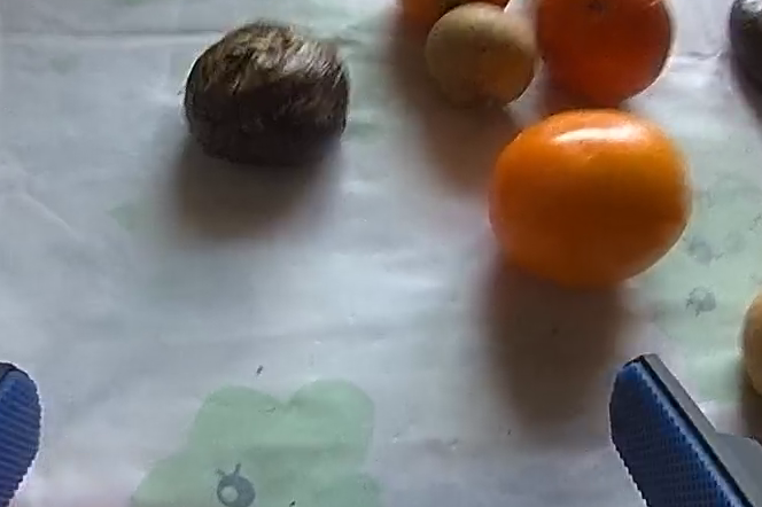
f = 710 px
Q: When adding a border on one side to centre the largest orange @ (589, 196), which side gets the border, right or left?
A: right
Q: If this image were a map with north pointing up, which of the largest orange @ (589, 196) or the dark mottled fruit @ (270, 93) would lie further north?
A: the dark mottled fruit
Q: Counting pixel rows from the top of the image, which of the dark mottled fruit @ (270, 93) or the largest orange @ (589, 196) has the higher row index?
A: the largest orange
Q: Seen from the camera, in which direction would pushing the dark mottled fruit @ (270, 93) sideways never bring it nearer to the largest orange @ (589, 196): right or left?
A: left
